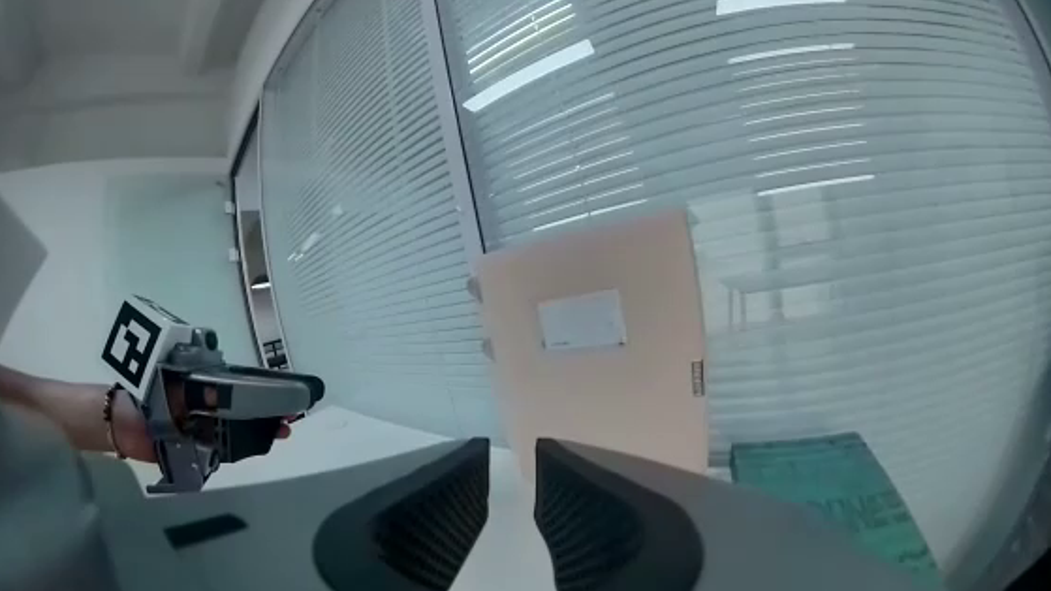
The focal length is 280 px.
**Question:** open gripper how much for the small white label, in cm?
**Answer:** 5cm

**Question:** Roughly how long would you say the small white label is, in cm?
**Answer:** 9cm

